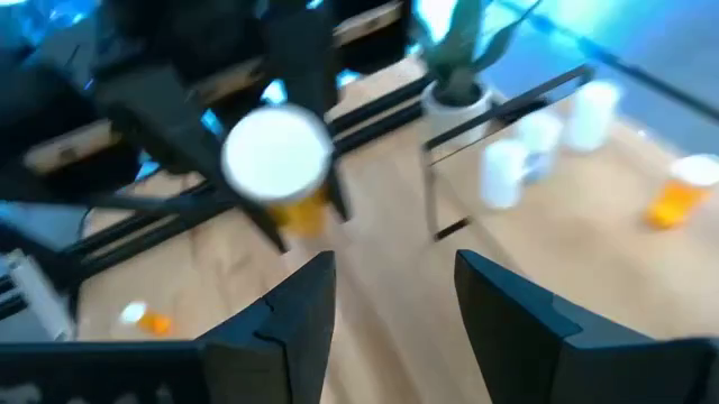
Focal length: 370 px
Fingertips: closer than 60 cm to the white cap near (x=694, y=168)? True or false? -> true
